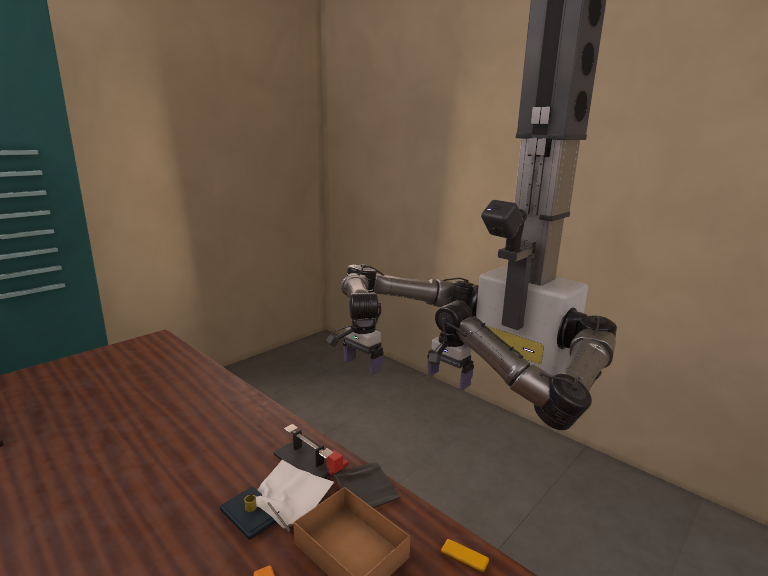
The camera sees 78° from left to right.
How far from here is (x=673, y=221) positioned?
7.517 ft

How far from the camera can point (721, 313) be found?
7.347ft

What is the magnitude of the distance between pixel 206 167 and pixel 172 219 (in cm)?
41.8

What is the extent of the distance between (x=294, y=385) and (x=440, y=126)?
2.048 meters

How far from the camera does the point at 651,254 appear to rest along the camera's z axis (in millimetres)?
2389

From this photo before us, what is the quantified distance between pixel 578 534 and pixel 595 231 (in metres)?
1.505

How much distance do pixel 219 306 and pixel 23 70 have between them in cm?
185.6

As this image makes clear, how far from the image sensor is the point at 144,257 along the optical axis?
3.052m

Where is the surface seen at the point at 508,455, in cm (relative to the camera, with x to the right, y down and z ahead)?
(72.0, 96.8, 275.8)

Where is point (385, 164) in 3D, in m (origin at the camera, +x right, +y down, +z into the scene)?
(0.011, -0.896, 3.462)

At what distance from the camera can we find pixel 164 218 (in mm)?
3087

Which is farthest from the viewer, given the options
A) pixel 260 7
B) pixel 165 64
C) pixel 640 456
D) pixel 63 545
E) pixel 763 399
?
pixel 260 7

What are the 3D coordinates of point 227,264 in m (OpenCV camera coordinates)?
(-1.147, -0.172, 3.498)

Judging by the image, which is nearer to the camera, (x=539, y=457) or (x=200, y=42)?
(x=539, y=457)

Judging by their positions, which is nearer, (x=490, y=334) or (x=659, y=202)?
(x=490, y=334)

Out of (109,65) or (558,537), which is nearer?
(558,537)

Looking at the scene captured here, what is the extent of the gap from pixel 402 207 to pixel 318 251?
1002 mm

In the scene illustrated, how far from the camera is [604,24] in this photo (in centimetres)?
230.8

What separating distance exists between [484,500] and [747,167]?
6.394 feet

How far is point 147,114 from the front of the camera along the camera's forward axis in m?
2.868

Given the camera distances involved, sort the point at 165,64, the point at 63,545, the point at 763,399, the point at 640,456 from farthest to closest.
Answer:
1. the point at 165,64
2. the point at 640,456
3. the point at 763,399
4. the point at 63,545

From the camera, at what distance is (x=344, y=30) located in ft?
11.315

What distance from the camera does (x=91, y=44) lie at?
258.3 cm
